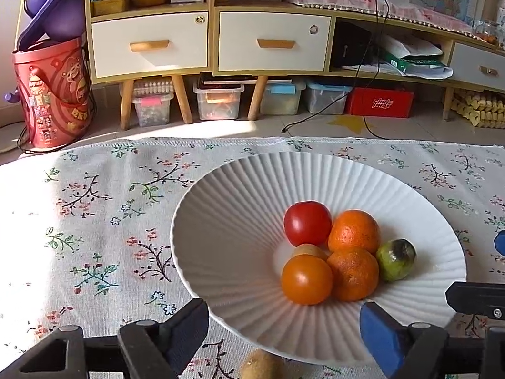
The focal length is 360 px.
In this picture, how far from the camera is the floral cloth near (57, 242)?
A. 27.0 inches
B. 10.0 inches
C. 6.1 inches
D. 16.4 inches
B
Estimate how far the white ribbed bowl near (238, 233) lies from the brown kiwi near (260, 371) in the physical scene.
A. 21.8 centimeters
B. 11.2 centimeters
B
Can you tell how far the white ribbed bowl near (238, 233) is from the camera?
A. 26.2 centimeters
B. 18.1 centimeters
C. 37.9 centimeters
A
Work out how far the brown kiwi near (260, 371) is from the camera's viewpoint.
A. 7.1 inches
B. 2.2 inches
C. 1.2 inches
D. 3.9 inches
A
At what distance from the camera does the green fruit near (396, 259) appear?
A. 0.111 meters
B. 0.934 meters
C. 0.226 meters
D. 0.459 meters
C
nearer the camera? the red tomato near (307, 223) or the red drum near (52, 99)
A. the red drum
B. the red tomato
B
